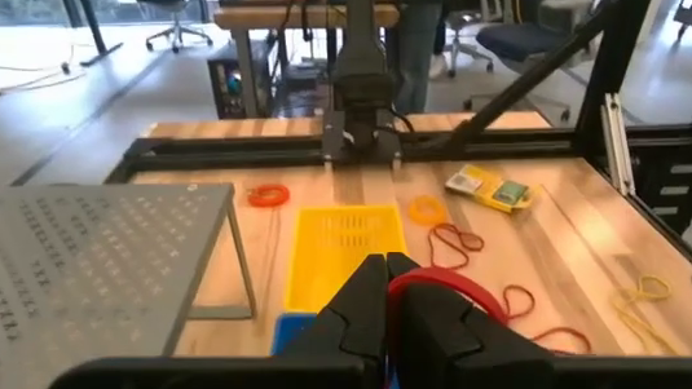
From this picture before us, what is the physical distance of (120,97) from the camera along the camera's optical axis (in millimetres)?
3270

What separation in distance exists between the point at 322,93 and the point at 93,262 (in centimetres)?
253.1

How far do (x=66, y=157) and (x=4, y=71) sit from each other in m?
2.12

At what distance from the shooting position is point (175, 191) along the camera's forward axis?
333 millimetres

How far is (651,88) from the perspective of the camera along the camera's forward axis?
2913mm

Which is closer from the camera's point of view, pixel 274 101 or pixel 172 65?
pixel 274 101

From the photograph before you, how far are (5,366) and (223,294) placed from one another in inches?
9.67

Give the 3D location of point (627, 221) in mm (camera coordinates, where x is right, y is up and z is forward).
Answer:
(365, -35, 534)

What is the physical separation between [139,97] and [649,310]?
3.54 metres

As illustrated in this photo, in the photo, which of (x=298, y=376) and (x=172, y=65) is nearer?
(x=298, y=376)

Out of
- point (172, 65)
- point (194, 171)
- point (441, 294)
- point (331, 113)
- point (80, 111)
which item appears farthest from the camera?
point (172, 65)

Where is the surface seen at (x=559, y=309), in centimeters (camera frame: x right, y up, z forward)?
(21.6, -11.7, 41.8)

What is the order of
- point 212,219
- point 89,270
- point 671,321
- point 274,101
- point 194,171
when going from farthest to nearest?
1. point 274,101
2. point 194,171
3. point 671,321
4. point 212,219
5. point 89,270

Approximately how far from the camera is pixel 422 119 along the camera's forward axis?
2.621 feet

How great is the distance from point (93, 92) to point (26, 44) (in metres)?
1.74

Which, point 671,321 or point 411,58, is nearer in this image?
point 671,321

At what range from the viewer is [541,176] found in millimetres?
629

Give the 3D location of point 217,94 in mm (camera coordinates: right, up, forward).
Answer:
(-791, 615, 2602)

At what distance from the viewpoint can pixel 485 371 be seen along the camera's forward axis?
0.05m

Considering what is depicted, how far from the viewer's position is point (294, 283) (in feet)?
1.27

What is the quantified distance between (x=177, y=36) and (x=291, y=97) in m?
2.27

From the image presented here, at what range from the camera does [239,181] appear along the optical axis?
63.8 centimetres

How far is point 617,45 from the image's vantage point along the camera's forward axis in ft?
1.88
